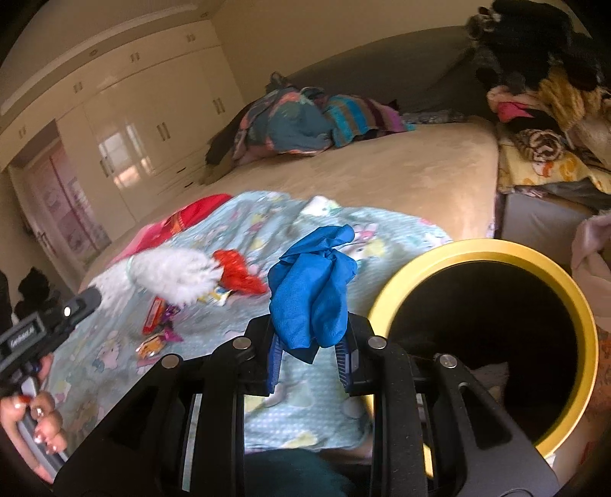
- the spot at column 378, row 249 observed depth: 32.0 cm
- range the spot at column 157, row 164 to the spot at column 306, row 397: 289.8 cm
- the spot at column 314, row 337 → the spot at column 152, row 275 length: 11.2 cm
